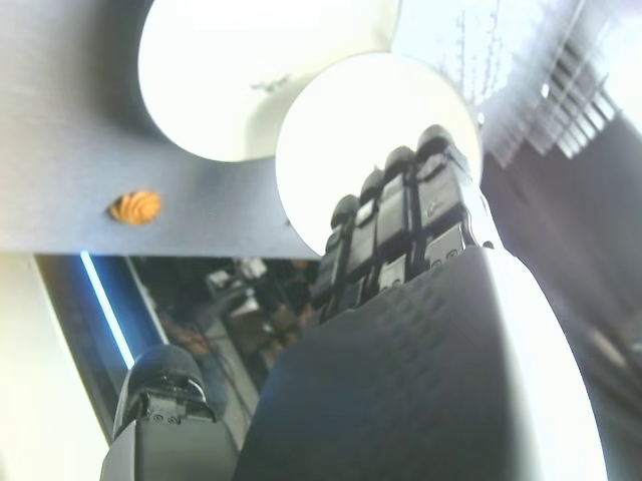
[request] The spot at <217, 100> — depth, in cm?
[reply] Its depth is about 25.4 centimetres.
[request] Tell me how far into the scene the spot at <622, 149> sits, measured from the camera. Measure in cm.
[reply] Its depth is about 50.5 centimetres.
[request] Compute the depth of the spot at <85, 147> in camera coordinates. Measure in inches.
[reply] 8.9 inches, roughly.
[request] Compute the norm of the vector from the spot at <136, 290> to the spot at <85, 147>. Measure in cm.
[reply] About 47.1 centimetres apart.
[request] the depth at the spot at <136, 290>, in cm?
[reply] Close to 62.4 centimetres.
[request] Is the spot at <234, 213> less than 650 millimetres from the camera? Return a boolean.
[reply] true
